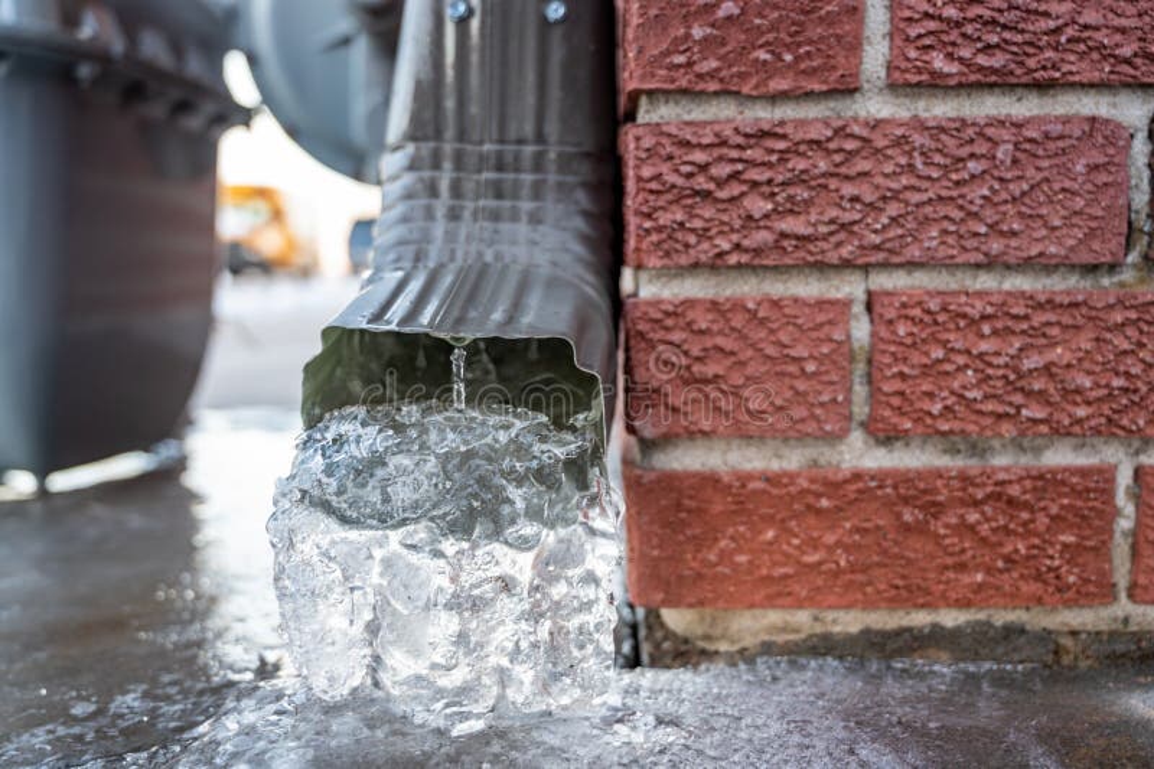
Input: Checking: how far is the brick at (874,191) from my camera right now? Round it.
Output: Approx. 52 centimetres.
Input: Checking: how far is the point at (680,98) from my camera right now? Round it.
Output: Approx. 52 centimetres.
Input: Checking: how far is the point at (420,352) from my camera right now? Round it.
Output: Approx. 55 centimetres.
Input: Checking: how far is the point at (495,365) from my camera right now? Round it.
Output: Approx. 55 centimetres.
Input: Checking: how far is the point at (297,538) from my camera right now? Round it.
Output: Approx. 50 centimetres.
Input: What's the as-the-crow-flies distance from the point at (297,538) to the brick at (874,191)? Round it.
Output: Approx. 26 centimetres.
